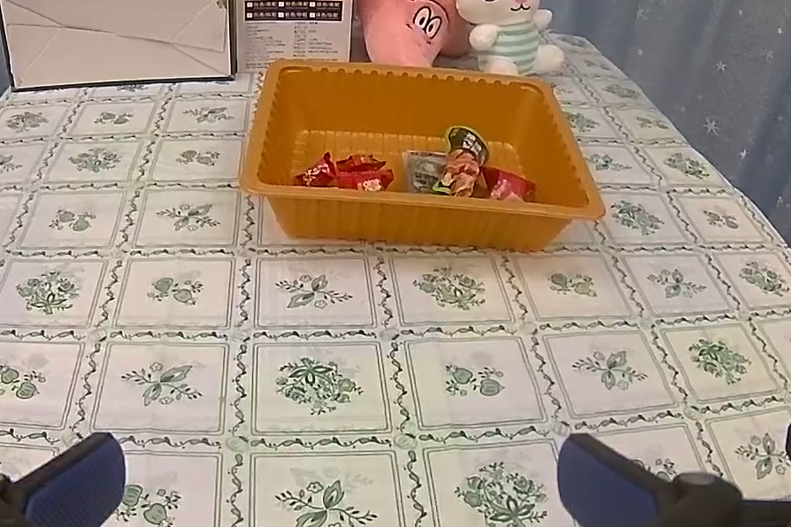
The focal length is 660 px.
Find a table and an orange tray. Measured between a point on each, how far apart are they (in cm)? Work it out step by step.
Table: at (326, 296), depth: about 47.2 cm
Orange tray: at (423, 234), depth: about 50.1 cm
Offset across the image: about 8.7 cm
Depth offset = 50.1 - 47.2 = 2.9 cm
Total distance = sqrt(offset across the image^2 + depth offset^2) = sqrt(8.7^2 + 2.9^2) = 9.2 cm
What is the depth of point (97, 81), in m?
0.697
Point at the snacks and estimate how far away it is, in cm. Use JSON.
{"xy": [423, 172], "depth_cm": 54.8}
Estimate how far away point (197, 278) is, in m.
0.478
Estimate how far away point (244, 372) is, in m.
0.416
